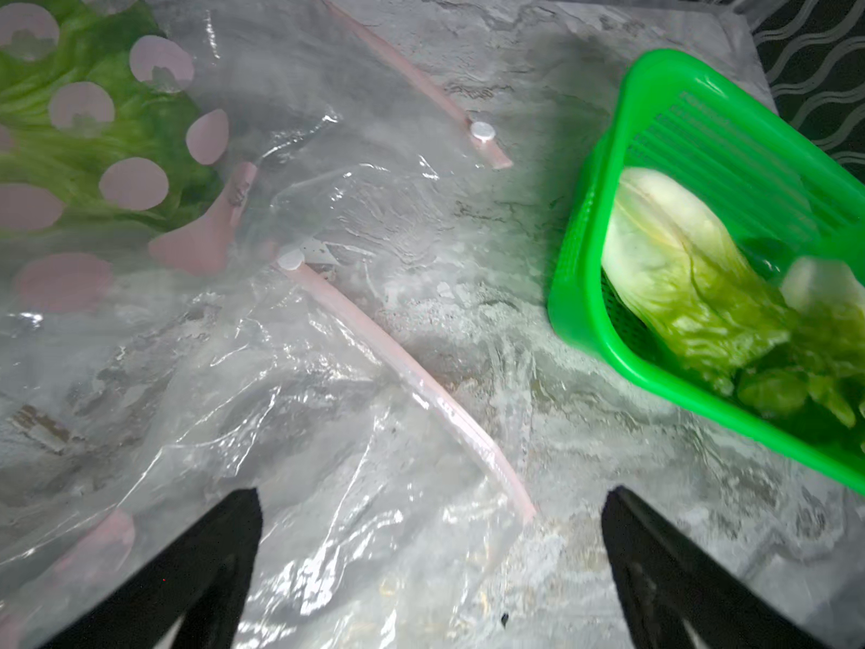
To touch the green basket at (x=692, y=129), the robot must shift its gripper 0.245 m to the right, 0.073 m up and 0.316 m forward.
